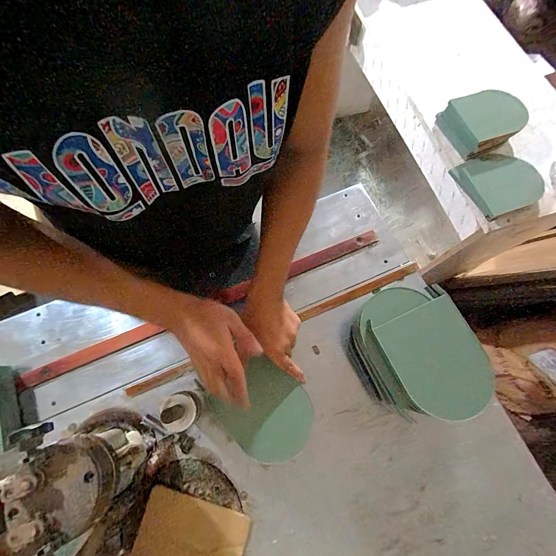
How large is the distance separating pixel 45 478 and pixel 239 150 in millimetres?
469

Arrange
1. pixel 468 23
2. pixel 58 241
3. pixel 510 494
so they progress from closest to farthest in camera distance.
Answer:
pixel 58 241
pixel 510 494
pixel 468 23

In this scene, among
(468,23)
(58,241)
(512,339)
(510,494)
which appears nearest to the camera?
(58,241)

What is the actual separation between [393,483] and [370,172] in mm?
1614

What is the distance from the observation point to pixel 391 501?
0.477m

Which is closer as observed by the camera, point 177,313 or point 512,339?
point 177,313

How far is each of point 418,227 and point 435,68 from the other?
29.86 inches

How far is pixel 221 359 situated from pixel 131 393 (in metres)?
0.224

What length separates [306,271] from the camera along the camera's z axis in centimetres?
61.6

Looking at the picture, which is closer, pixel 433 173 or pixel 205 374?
pixel 205 374

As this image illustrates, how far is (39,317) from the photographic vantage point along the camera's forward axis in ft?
1.868

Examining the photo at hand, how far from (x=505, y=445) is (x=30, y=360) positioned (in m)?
0.890

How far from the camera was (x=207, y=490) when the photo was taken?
1.561 ft

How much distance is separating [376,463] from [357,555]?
0.439 ft

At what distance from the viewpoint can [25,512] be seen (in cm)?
35.3

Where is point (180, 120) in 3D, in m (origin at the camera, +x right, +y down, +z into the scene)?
(-0.080, -0.129, 0.232)

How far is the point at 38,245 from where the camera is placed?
0.372 metres

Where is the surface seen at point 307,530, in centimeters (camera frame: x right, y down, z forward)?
(4.8, 41.0, 45.9)

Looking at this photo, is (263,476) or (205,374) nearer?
(205,374)

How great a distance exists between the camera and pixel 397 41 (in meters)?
1.153

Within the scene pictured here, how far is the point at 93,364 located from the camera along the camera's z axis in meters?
0.536

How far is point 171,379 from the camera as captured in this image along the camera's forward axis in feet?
1.750

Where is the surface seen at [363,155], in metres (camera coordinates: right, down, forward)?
(0.515, -0.742, 1.714)
